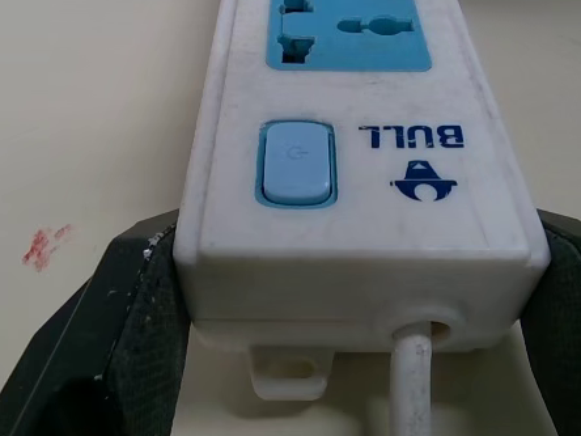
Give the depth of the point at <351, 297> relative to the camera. 8.0 centimeters
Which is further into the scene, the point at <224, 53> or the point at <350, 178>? the point at <224, 53>
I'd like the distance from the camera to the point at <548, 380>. 7.9 centimeters
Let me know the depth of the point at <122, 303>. 6.6 centimeters
